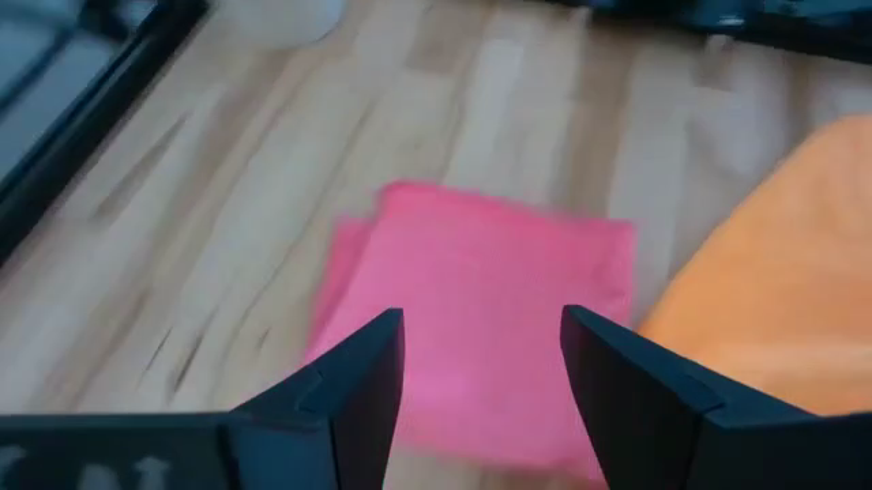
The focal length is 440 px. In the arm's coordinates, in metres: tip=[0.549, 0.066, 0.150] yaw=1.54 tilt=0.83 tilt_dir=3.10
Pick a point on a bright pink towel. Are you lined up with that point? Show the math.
Bright pink towel: pixel (480, 263)
Where the gripper would land if it went straight down: (458, 408)
Error right in the image ≈ 0.015 m
Error up in the image ≈ 0.085 m
Image right, in the arm's axes = (cos(yaw), sin(yaw)) = (cos(1.54), sin(1.54)) = (0.031, 1.000)
Image up, in the arm's axes = (-sin(yaw), cos(yaw)) = (-1.000, 0.031)
Move = error right × image right + error up × image up = 0.015 × (0.031, 1.000) + 0.085 × (-1.000, 0.031) = (-0.085, 0.018) m
New position = tip + move = (0.549, 0.066) + (-0.085, 0.018) = (0.464, 0.084) m
Length of the move = √((-0.085)² + 0.018²) = 0.087 m
Lined up (within 0.02 m)? 0.087 ≥ 0.02, so no
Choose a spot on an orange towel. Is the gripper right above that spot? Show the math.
Orange towel: pixel (760, 313)
Where the gripper would land if it went straight down: (458, 408)
Error right in the image ≈ 0.161 m
Error up in the image ≈ 0.044 m
Image right, in the arm's axes = (cos(yaw), sin(yaw)) = (cos(1.54), sin(1.54)) = (0.031, 1.000)
Image up, in the arm's axes = (-sin(yaw), cos(yaw)) = (-1.000, 0.031)
Move = error right × image right + error up × image up = 0.161 × (0.031, 1.000) + 0.044 × (-1.000, 0.031) = (-0.039, 0.162) m
New position = tip + move = (0.549, 0.066) + (-0.039, 0.162) = (0.510, 0.228) m
Length of the move = √((-0.039)² + 0.162²) = 0.167 m
Lined up (within 0.02 m)? 0.167 ≥ 0.02, so no
